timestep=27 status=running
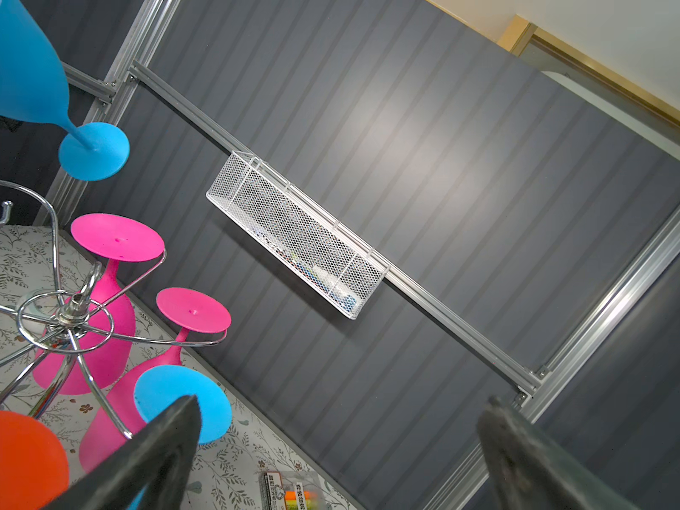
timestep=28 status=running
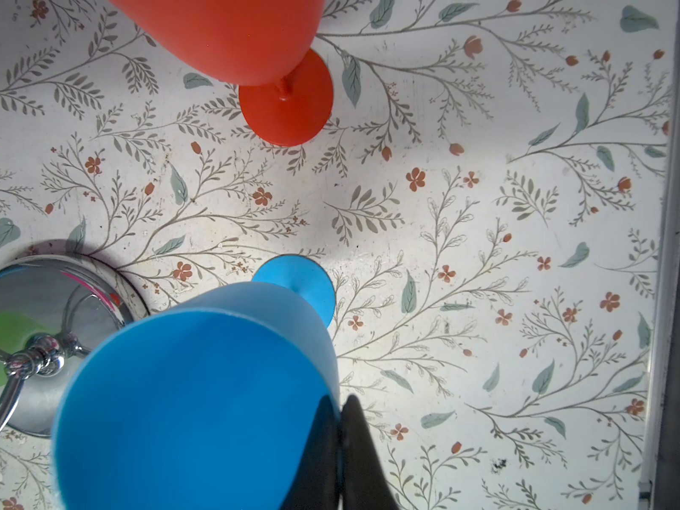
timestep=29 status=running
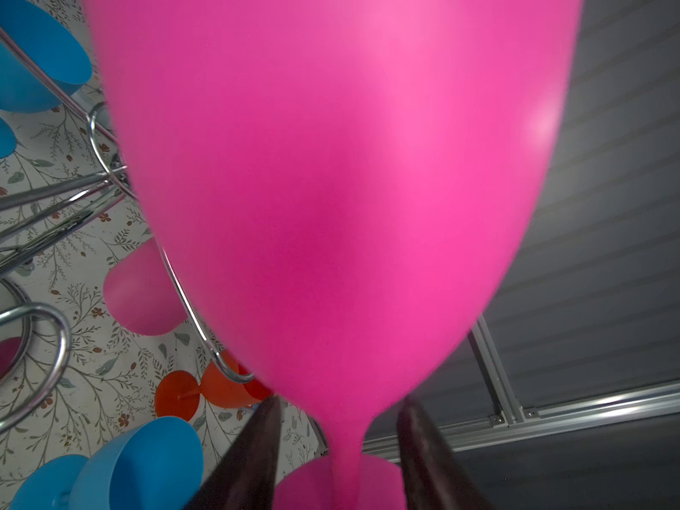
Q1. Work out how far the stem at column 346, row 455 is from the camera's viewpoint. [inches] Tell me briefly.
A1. Close to 3.0 inches.

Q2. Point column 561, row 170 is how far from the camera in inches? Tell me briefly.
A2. Around 19.4 inches.

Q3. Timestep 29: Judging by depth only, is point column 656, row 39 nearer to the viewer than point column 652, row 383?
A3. Yes

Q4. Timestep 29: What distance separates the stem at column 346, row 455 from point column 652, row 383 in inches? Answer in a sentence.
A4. It comes to 29.3 inches.

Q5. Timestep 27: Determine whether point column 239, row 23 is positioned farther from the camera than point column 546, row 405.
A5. Yes

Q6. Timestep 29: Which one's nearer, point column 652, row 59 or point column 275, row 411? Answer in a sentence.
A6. The nearer one is point column 275, row 411.

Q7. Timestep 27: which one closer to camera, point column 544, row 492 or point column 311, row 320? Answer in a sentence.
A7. Point column 544, row 492 sits closer.

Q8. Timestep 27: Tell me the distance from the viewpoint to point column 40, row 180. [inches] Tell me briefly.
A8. 29.1 inches or so.

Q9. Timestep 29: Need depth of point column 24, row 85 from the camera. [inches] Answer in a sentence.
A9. It's about 11.1 inches away.

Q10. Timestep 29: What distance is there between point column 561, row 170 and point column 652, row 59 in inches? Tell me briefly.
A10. Around 7.2 inches.

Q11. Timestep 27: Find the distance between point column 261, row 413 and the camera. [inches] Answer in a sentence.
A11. I'd estimate 29.0 inches.

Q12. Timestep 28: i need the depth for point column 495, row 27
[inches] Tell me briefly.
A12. About 8.7 inches from the camera.

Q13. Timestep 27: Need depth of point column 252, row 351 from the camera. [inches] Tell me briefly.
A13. Maybe 28.8 inches.

